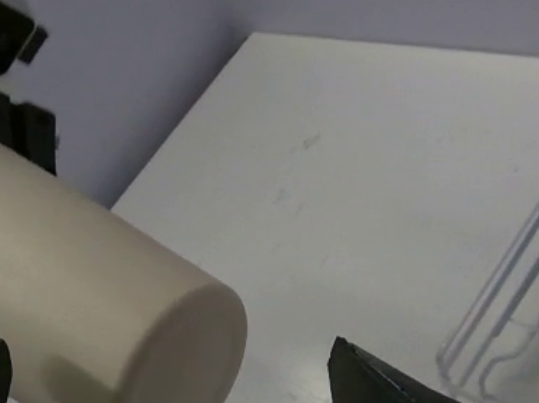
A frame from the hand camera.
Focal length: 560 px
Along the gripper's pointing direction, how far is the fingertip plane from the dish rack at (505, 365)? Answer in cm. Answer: Approximately 16.9 cm
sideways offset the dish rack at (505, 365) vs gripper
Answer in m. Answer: Right 0.272 m
